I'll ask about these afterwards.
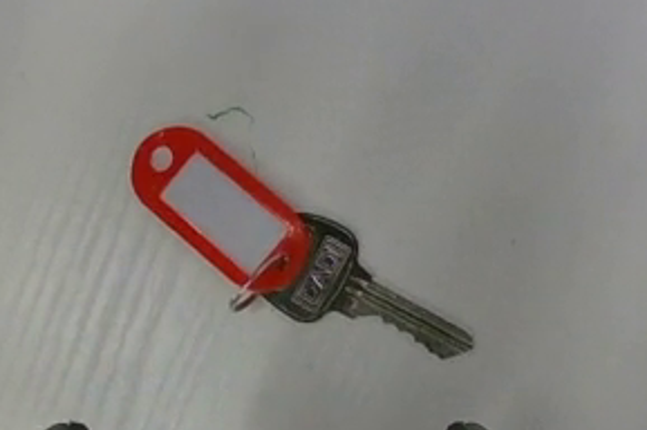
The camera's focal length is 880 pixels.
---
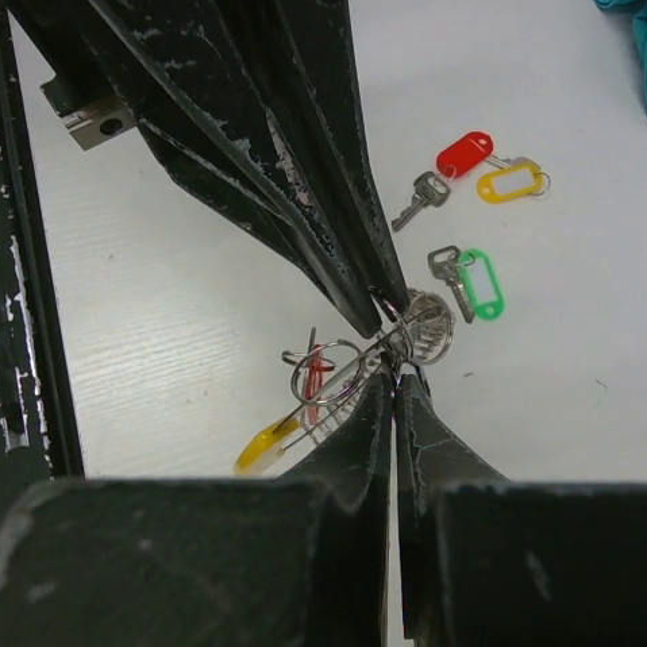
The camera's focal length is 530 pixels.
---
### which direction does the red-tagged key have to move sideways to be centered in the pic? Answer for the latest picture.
Left.

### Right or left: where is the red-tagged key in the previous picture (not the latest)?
Left.

